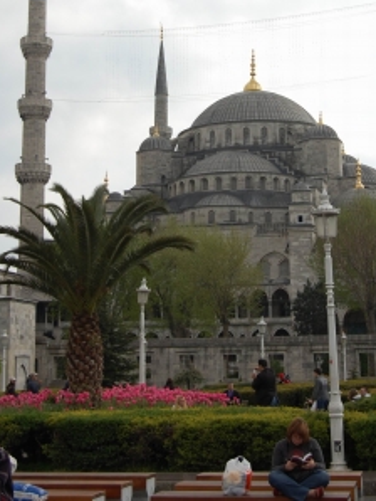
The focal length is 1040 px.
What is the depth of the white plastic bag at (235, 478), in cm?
919.5
